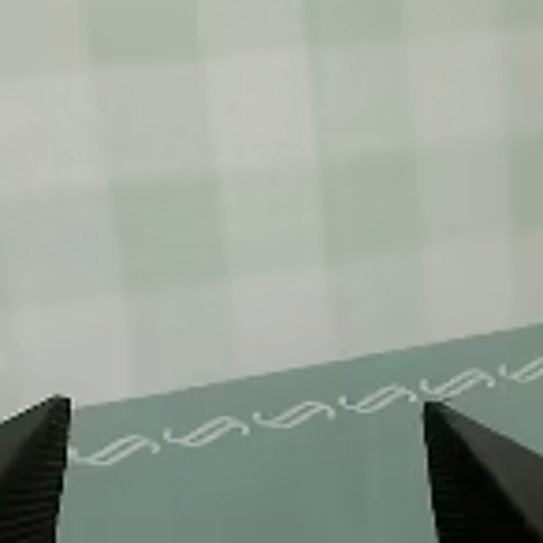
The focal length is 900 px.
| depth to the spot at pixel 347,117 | 325 mm. |
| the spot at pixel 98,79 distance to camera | 298 mm. |
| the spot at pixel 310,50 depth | 317 mm. |
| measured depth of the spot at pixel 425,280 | 344 mm. |
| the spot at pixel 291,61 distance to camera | 316 mm. |
